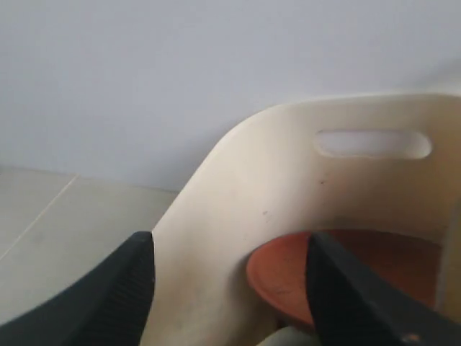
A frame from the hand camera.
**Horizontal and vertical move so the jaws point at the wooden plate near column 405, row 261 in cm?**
right 12.4; down 8.0

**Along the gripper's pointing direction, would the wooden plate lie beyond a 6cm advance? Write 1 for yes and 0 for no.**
1

